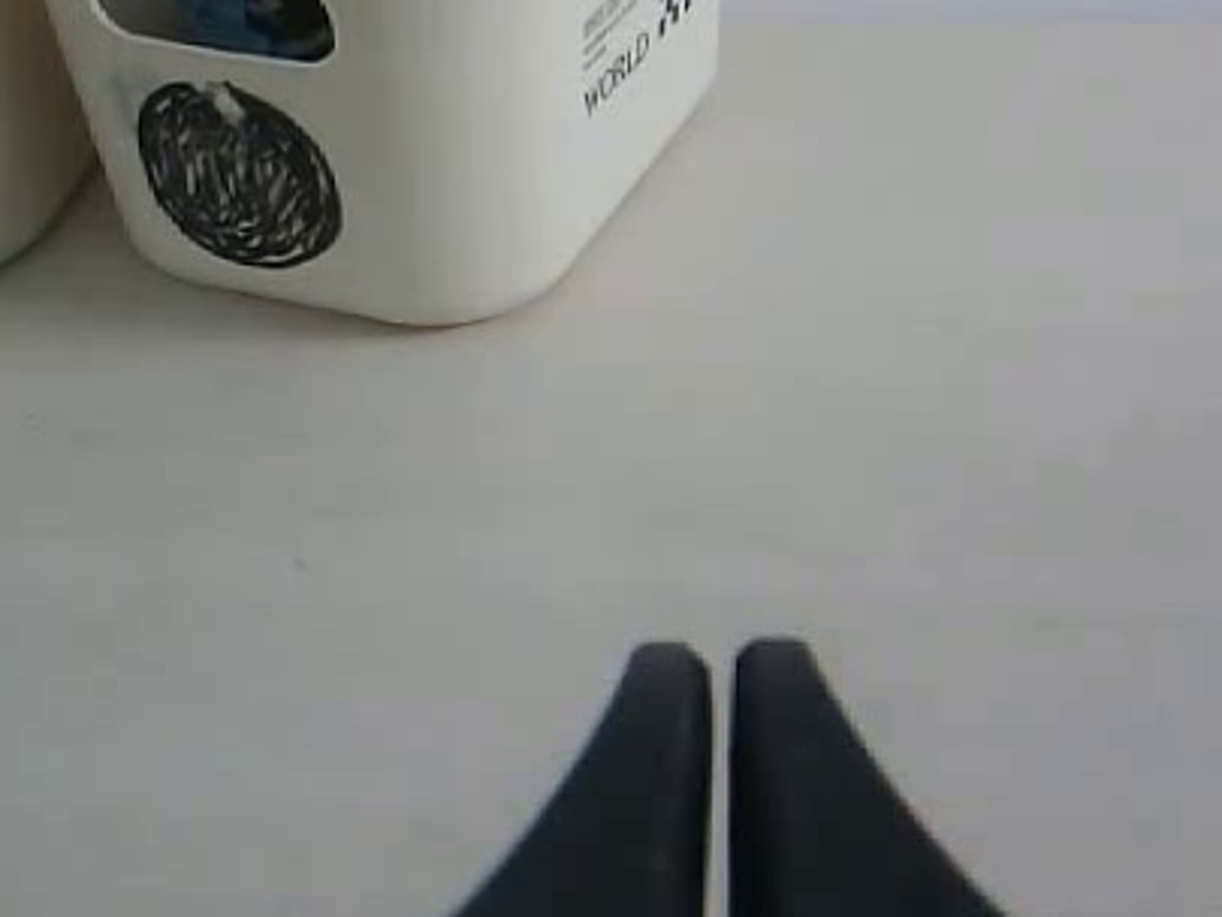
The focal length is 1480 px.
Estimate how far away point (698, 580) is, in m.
0.38
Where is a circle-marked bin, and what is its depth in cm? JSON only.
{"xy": [426, 176], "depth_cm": 42.9}
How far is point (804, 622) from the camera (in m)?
0.37
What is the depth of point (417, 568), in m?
0.38
